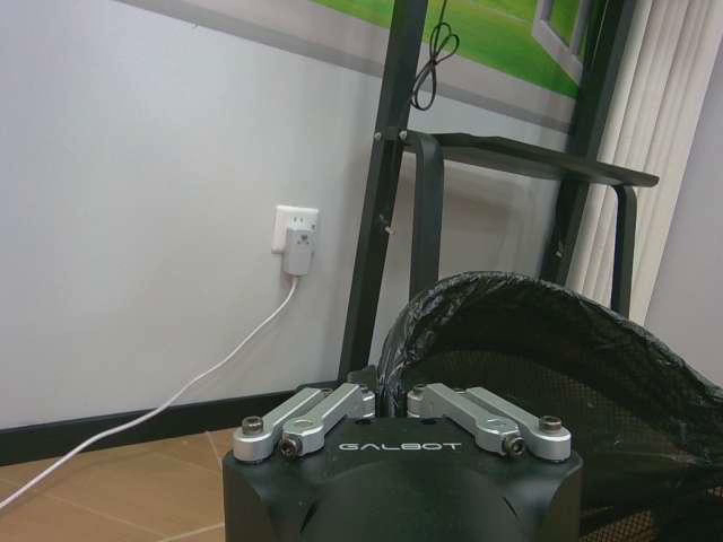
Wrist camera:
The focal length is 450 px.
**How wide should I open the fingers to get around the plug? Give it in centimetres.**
My estimate is 5.0 cm.

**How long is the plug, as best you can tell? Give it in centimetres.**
Around 8.4 cm, longest side.

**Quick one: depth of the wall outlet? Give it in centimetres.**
It's 80.3 cm away.

